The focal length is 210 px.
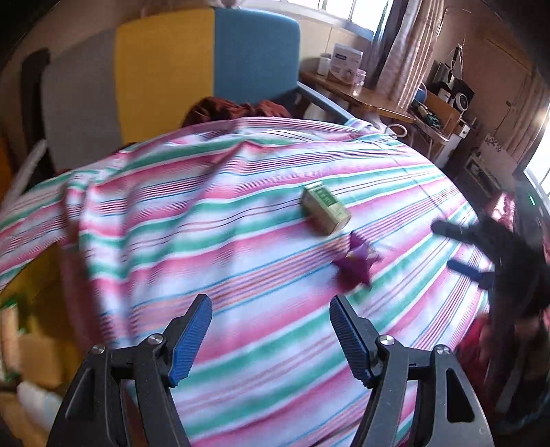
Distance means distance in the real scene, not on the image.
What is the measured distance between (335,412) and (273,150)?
40.0cm

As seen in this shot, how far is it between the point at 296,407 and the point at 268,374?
4.3 centimetres

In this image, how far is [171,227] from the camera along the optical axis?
0.234 meters

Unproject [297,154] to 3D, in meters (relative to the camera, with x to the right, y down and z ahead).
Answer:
(0.050, -0.158, 0.369)

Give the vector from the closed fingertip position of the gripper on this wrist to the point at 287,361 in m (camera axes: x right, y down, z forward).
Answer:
(0.017, 0.079, 0.044)

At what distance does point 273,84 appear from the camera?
699 mm

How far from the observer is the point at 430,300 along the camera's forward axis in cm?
23.5

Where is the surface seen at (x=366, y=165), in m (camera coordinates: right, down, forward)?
(0.208, -0.160, 0.403)

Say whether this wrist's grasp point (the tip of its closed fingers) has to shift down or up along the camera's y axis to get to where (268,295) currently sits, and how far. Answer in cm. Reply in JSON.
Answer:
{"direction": "down", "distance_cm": 2.3}

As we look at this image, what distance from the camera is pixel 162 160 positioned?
10.80 inches

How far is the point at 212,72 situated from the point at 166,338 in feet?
2.763

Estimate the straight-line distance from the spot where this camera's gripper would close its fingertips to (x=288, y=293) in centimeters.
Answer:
9.1

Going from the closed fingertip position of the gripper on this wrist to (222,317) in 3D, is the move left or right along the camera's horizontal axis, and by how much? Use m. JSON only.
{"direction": "left", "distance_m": 0.046}

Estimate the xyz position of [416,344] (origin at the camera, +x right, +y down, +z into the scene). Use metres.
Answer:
(0.182, 0.131, 0.194)

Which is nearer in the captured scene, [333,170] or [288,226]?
[288,226]

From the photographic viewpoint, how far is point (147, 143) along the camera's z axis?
34.3 cm

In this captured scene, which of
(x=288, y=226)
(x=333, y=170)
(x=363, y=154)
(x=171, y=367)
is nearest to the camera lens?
(x=171, y=367)

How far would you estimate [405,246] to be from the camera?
0.287 meters

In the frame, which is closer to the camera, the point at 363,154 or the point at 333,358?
the point at 333,358

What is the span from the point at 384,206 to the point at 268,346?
300 millimetres

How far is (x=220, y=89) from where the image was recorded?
0.639 metres

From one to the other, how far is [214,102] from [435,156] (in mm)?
1978

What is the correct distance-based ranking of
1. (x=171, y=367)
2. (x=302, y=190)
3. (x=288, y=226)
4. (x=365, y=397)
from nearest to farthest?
(x=171, y=367) < (x=365, y=397) < (x=288, y=226) < (x=302, y=190)

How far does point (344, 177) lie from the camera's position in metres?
0.357

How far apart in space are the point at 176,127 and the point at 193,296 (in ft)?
2.428

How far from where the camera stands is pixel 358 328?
81 millimetres
